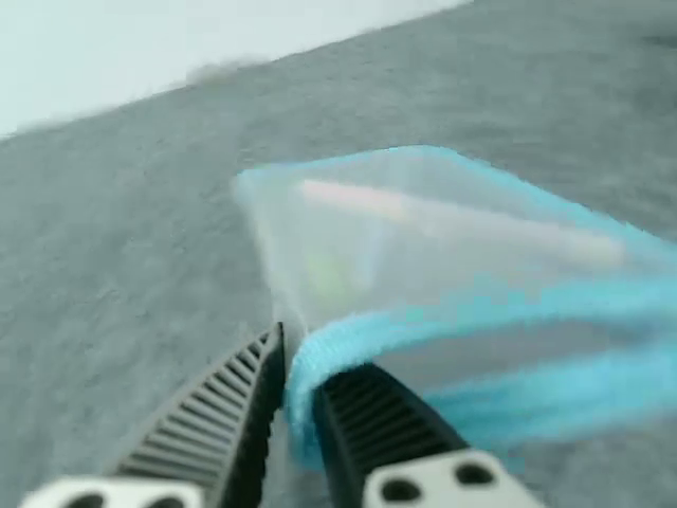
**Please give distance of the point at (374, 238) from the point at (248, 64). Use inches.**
approx 9.5 in

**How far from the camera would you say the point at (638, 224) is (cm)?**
The camera is 24.4 cm from the point at (638, 224).

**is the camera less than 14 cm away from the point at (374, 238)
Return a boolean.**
False

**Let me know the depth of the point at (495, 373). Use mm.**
Looks like 185 mm.

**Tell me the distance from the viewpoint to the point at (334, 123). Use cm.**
I'd estimate 33.0 cm.

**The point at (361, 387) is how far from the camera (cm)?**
It's about 10.0 cm away.

